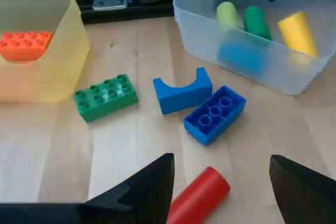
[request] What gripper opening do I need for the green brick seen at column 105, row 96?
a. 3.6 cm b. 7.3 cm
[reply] a.
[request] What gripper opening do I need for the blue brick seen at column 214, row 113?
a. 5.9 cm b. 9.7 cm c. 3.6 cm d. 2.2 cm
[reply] c.
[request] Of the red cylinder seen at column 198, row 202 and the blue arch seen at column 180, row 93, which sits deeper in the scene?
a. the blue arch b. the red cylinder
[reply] a.
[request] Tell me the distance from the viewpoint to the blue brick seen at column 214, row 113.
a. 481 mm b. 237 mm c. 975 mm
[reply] b.
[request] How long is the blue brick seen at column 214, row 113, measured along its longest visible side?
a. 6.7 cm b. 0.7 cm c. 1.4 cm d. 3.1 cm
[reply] a.
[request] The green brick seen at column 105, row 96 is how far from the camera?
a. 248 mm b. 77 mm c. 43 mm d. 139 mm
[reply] a.
